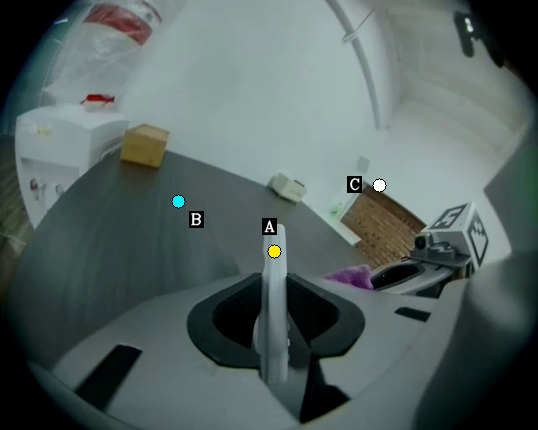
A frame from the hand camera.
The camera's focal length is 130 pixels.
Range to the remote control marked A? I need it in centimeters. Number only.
10.9
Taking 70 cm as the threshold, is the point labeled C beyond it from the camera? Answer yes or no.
yes
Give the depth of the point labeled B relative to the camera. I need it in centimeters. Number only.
23.1
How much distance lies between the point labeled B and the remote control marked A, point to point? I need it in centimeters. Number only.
24.0
